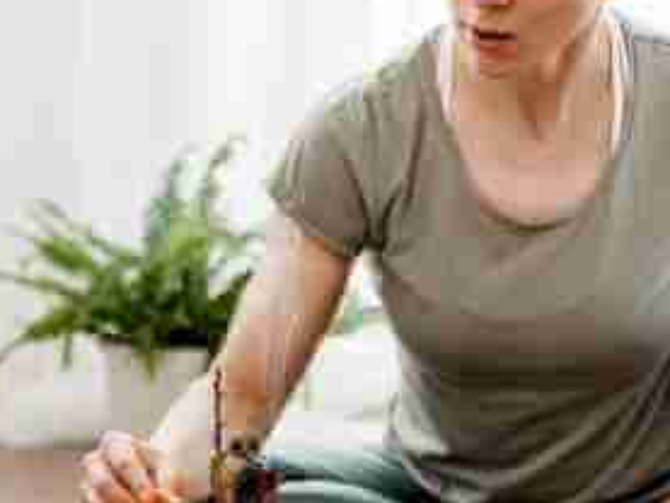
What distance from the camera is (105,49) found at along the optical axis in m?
3.85

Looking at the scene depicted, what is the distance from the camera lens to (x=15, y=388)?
3.87 metres

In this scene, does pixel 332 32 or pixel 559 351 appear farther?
pixel 332 32

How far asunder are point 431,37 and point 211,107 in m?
1.30

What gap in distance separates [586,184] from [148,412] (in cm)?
120

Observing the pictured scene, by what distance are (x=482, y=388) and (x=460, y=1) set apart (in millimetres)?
382

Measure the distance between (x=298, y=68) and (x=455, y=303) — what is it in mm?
1349

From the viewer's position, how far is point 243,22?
381 centimetres

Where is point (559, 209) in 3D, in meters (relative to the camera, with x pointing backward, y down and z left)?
(-2.45, -0.04, -0.19)

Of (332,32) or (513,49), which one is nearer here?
(513,49)

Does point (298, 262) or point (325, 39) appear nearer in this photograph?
point (298, 262)

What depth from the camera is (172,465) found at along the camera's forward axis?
2258 millimetres

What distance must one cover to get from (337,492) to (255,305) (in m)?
0.21

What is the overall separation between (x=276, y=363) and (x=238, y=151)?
56.0 inches

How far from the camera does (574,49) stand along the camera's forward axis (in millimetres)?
2491

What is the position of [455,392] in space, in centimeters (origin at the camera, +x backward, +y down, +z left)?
(-255, 13, -11)

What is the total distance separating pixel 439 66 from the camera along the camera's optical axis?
2511 millimetres

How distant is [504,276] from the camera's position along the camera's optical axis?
244 cm

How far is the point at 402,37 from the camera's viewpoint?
12.4 ft

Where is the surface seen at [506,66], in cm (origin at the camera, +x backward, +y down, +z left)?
(-235, -15, -14)

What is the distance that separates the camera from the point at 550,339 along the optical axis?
245cm
